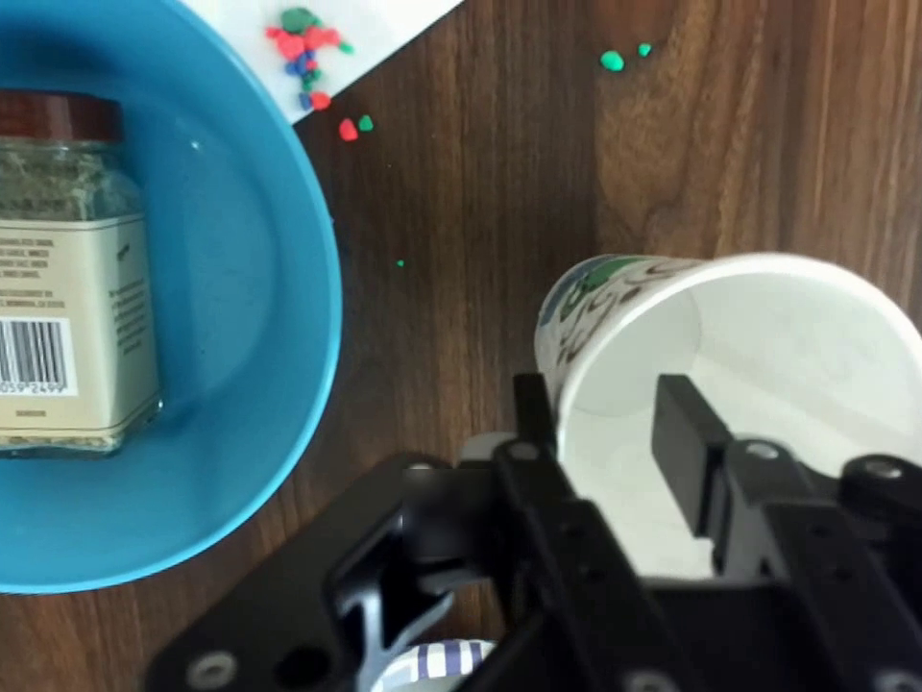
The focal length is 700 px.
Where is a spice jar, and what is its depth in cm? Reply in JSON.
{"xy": [38, 195], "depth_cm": 19.7}
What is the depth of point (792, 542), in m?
0.095
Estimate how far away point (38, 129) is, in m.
0.192
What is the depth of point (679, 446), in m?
0.152
